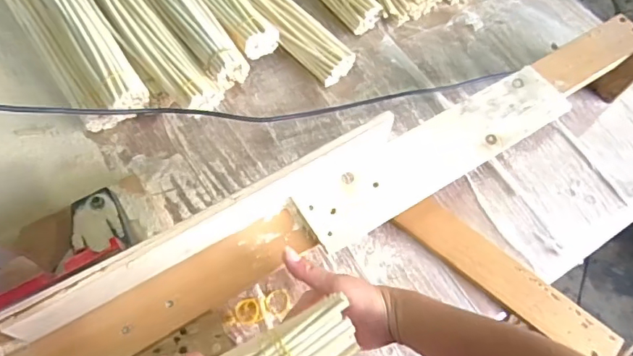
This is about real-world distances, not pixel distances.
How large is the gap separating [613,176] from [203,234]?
1.995 feet

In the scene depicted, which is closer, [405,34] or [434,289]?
[434,289]

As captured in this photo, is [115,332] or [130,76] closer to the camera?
[115,332]

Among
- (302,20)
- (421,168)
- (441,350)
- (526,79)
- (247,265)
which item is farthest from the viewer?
(302,20)

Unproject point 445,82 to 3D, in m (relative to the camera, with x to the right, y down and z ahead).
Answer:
(0.207, -0.154, 0.820)

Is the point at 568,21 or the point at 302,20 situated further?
the point at 568,21

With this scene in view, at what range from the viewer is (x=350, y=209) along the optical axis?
0.562 meters

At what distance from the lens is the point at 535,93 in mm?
641

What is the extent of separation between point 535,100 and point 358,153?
24.1 centimetres

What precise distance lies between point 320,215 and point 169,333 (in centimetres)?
19.3

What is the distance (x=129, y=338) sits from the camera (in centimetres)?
49.0

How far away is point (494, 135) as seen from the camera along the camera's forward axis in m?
0.616

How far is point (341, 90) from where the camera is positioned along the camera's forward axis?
797mm

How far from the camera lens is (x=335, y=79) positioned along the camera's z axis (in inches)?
30.45

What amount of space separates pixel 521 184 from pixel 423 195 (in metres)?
0.235

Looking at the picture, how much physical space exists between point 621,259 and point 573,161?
1028 millimetres

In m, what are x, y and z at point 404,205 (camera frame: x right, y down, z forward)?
(0.099, 0.030, 0.578)

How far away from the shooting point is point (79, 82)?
0.697 meters

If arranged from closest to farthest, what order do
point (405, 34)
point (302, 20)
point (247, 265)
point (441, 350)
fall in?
1. point (441, 350)
2. point (247, 265)
3. point (302, 20)
4. point (405, 34)

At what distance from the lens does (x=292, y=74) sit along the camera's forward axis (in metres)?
0.802

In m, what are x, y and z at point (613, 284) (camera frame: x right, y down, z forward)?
(0.853, 0.303, 1.508)

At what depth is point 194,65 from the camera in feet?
2.279

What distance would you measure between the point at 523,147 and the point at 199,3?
528 millimetres
